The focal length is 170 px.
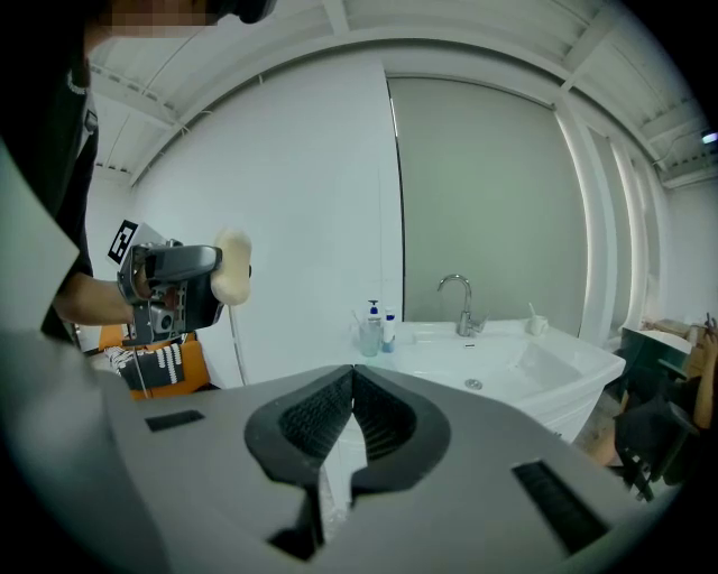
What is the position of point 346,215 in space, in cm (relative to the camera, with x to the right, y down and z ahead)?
(-5.1, -31.9, 75.3)

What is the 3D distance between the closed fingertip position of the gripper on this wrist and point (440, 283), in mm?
647

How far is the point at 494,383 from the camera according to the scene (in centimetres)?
47.9

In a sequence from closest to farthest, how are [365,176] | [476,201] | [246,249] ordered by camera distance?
[246,249]
[365,176]
[476,201]

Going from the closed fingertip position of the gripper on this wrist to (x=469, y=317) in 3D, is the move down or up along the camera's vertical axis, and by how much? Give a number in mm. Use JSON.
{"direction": "down", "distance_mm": 84}

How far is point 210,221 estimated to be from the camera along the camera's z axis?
0.93 meters

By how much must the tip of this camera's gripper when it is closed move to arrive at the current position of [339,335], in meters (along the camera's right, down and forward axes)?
(-0.081, 0.200, 0.708)

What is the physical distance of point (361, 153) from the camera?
2.327 ft

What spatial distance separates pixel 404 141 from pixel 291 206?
76.7 cm

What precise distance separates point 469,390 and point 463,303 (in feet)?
1.67

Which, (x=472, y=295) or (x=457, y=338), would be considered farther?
(x=472, y=295)

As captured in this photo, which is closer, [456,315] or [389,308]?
[389,308]

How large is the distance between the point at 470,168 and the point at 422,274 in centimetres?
70.0

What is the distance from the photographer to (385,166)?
69.8 cm

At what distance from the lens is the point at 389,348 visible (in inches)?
22.43

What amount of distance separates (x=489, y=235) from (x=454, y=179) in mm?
373

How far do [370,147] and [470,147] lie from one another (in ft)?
2.10

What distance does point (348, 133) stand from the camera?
709mm

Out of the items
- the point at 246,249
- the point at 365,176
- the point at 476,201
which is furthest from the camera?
the point at 476,201

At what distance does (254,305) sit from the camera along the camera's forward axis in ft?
2.95

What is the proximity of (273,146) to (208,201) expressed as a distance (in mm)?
632

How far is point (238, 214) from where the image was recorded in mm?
871

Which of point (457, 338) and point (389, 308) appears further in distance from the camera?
point (457, 338)

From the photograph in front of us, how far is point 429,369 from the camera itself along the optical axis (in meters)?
0.57

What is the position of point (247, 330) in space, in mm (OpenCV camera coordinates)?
(-681, 284, 930)

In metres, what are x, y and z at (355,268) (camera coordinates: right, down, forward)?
(-0.010, -0.073, 0.769)

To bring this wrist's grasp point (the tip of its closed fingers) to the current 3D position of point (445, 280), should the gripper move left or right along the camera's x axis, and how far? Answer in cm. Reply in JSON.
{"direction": "right", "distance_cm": 36.6}
